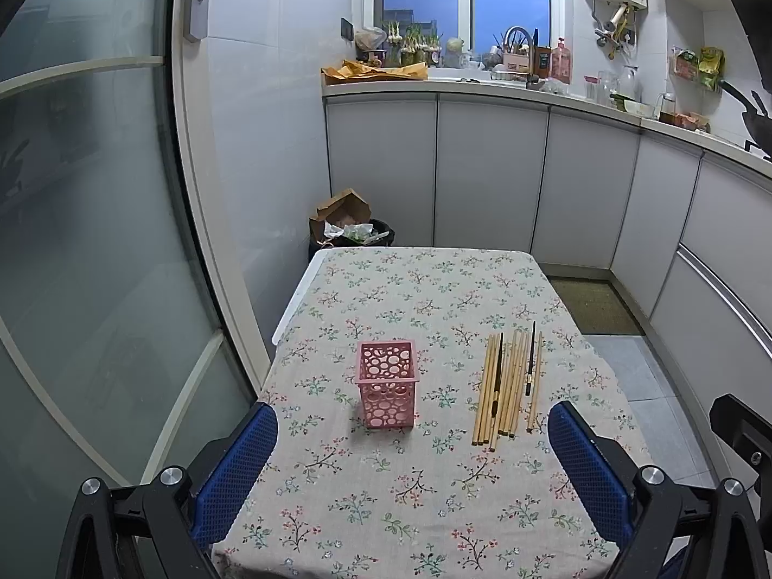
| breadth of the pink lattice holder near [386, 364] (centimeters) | 7 |
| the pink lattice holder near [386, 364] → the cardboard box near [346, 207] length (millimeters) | 810 |
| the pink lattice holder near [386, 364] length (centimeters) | 12 |
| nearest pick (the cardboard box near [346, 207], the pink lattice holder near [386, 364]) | pink lattice holder |
